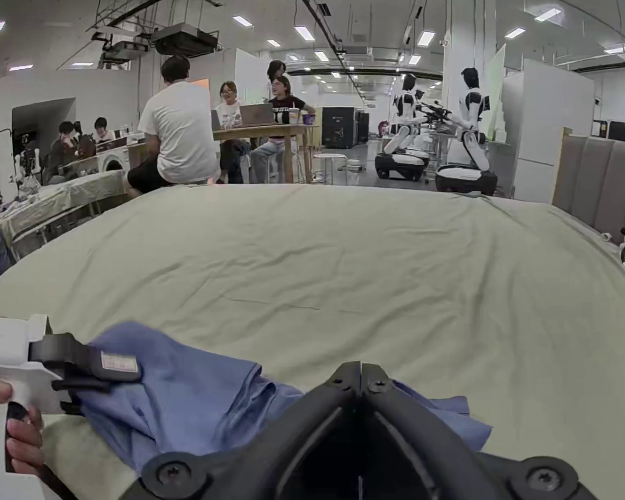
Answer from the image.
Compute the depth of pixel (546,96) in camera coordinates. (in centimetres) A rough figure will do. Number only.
181
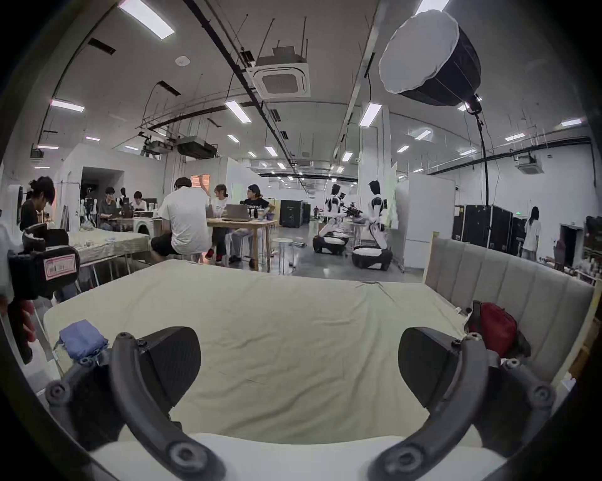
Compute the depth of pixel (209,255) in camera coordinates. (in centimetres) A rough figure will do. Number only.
265
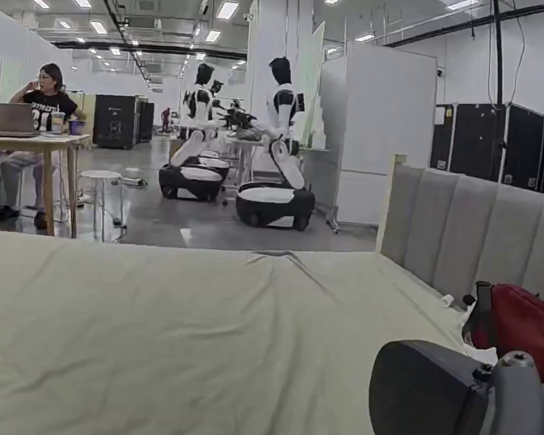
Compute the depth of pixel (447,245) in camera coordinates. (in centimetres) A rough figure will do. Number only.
100
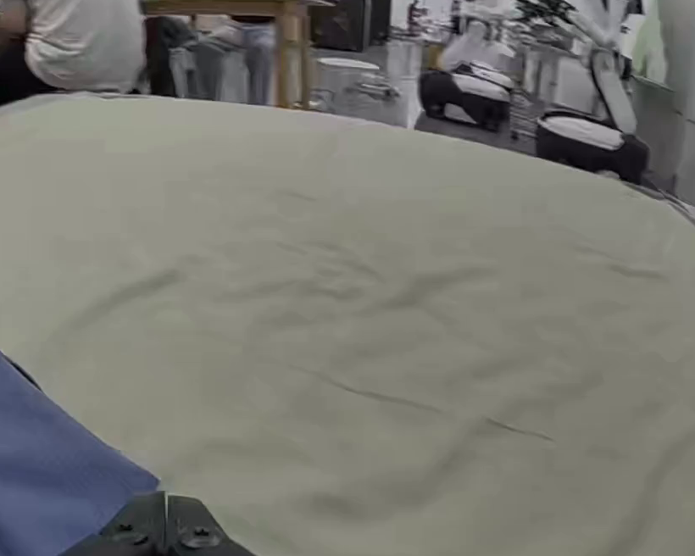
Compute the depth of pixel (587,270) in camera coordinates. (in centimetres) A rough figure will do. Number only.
56
